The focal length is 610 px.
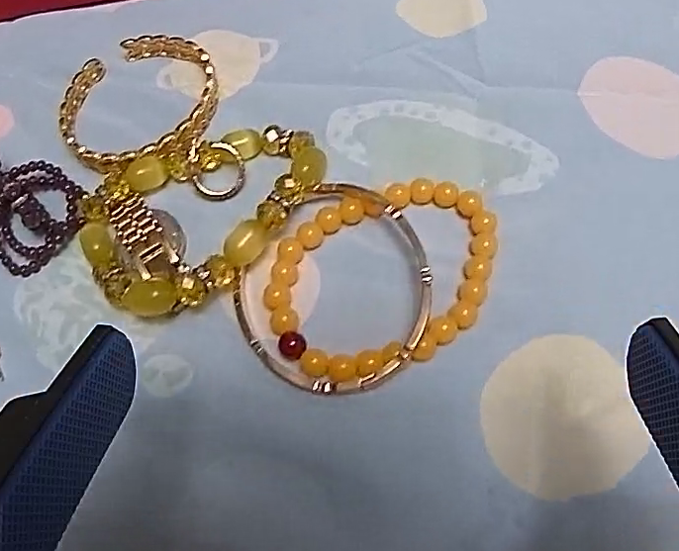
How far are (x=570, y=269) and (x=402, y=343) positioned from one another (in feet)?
0.176

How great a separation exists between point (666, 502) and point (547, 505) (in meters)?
0.033

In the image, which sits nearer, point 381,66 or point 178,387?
point 178,387

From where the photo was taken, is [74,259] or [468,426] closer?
[468,426]

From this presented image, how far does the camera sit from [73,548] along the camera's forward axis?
5.69 inches

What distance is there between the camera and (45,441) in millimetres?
84

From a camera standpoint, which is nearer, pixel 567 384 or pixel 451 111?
pixel 567 384

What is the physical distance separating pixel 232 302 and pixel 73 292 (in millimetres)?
50

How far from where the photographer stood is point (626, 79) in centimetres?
19.7

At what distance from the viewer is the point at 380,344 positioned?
16.5 centimetres

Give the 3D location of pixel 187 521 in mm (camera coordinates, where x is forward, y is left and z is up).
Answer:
(148, 39, -65)

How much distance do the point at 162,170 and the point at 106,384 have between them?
0.315 feet

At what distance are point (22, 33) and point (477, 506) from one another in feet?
0.815

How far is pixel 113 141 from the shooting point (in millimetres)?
198

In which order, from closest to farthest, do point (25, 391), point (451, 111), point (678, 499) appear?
point (678, 499) < point (25, 391) < point (451, 111)

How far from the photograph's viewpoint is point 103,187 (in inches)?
7.16

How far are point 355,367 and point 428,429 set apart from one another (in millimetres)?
25

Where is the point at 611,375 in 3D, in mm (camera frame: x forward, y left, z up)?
(156, -73, -30)

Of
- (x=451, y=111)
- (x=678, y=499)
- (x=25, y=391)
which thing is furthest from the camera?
(x=451, y=111)

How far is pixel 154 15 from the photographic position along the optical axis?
224 mm

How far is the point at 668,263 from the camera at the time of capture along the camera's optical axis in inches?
6.59

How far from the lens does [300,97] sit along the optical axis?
201 millimetres

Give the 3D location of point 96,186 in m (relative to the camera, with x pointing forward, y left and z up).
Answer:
(0.192, 0.081, 0.027)
